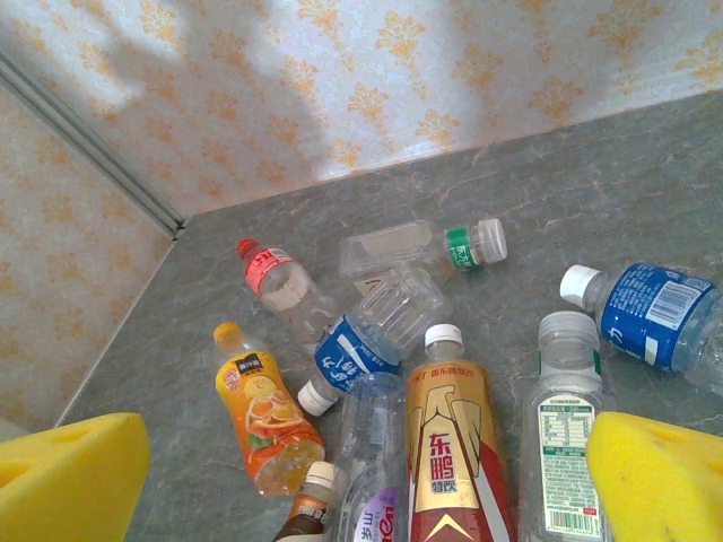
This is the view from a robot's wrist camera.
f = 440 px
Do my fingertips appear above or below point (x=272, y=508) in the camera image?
The fingertips appear above point (x=272, y=508) in the camera image.
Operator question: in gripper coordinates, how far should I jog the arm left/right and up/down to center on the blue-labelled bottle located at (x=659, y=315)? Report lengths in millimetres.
Move the gripper 183 millimetres right and 74 millimetres down.
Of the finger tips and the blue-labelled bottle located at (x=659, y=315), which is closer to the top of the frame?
The blue-labelled bottle located at (x=659, y=315) is nearer the top of the frame than the finger tips.
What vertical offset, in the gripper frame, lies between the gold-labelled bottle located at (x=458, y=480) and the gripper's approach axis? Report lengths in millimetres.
About 157 millimetres down.
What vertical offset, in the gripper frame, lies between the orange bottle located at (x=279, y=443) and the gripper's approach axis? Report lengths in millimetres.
About 205 millimetres down.
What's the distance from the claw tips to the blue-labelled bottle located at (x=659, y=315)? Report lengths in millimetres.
Close to 257 millimetres.
